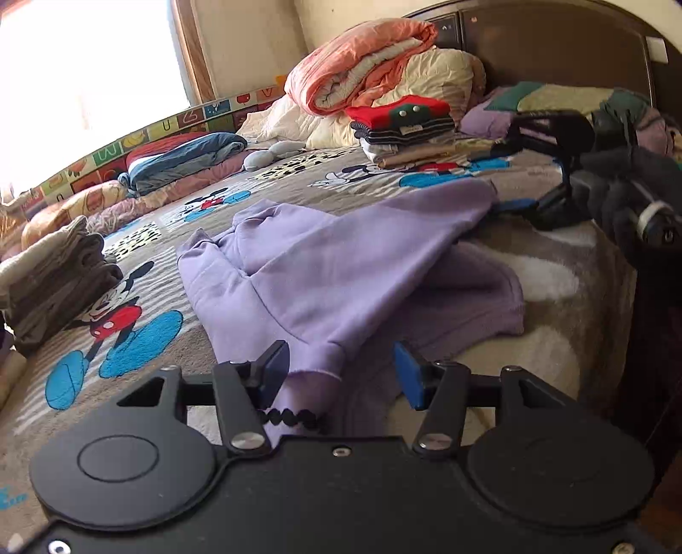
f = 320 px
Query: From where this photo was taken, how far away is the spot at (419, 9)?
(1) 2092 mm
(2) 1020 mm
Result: (2) 1020 mm
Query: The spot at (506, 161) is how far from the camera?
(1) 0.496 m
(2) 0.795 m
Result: (1) 0.496 m
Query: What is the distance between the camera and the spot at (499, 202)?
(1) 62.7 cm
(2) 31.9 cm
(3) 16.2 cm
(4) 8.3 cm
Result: (2) 31.9 cm
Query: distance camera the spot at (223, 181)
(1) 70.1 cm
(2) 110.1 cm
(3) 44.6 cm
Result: (2) 110.1 cm
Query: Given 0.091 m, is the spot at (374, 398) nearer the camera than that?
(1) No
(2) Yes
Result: (1) No
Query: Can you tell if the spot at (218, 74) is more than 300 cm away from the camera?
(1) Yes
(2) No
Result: (2) No
